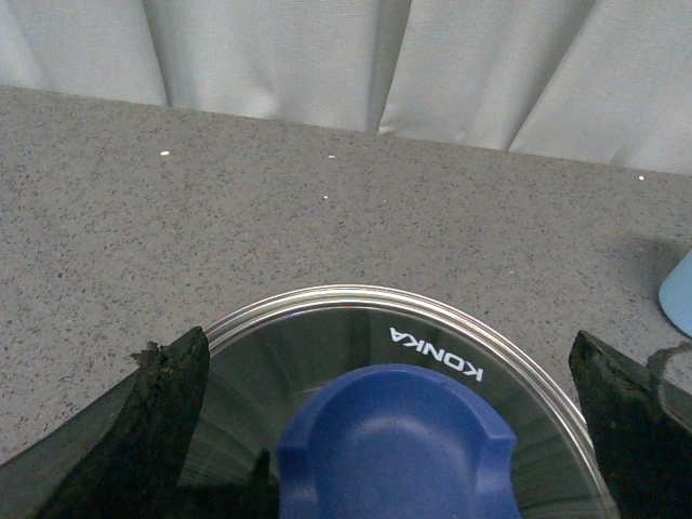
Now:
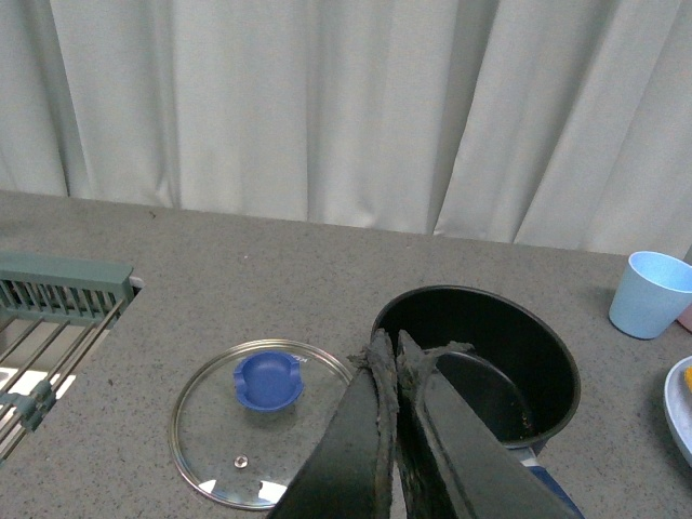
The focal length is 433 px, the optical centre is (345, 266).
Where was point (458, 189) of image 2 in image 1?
[421, 51]
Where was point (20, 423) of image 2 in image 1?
out of view
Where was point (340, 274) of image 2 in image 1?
[194, 210]
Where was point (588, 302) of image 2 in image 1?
[624, 266]
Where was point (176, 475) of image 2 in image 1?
out of view
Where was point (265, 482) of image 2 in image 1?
out of view
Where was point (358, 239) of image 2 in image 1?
[246, 140]
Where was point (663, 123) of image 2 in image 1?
out of view
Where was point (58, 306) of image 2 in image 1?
out of view
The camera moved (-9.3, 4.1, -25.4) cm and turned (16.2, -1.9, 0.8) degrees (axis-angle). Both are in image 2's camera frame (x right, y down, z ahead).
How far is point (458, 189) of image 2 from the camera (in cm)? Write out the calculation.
Match in image 1: (421, 51)
Lens distortion: small
With the camera's turn undone = (421, 51) rotated by (-16.2, 1.9, -0.8) degrees = (426, 186)
Disparity in x = 426 − 458 = -32 px
Pixels from centre = 426 − 345 = 81 px
Depth = (focal length × move right − pixels from centre × move ahead) ÷ disparity = (433 × (-9.3) − 81 × (-25.4)) ÷ (-32) = (-4026.9 − (-2057.4)) ÷ (-32) = -1969.5 ÷ (-32) = 61.5 cm
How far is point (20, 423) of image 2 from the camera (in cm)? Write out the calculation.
Match in image 1: out of view, so can't triangulate
Estimated depth ≈ 39.5 cm
